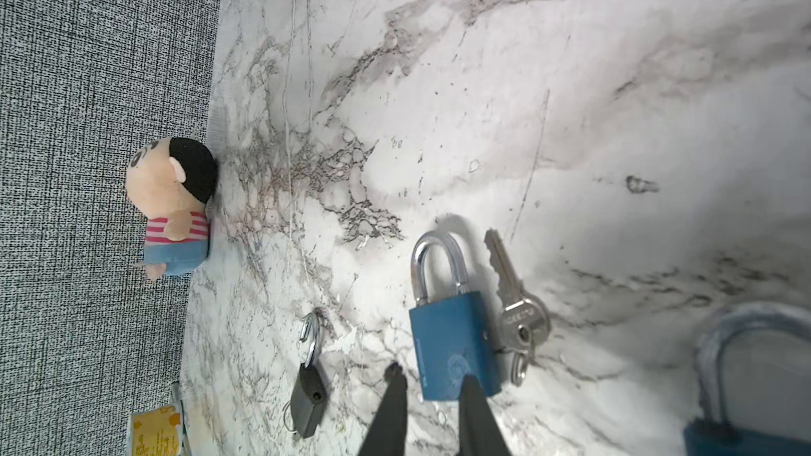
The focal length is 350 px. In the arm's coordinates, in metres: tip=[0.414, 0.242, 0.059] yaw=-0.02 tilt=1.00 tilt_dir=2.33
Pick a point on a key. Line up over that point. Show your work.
Key: at (516, 306)
Where the gripper would land: (524, 362)
Gap right in the image ≈ -0.001 m
Gap up in the image ≈ 0.018 m
Image right, in the arm's axes = (cos(yaw), sin(yaw)) = (cos(-0.02), sin(-0.02)) = (1.000, -0.020)
Image up, in the arm's axes = (-sin(yaw), cos(yaw)) = (0.020, 1.000)
Move = gap right · image right + gap up · image up = -0.001 · (1.000, -0.020) + 0.018 · (0.020, 1.000) = (-0.001, 0.018) m
Target = tip + move = (0.414, 0.242) + (-0.001, 0.018) = (0.413, 0.260) m
Distance to move = √((-0.001)² + 0.018²) = 0.018 m
Lined up already (within 0.02 m)? 0.018 < 0.02, so yes
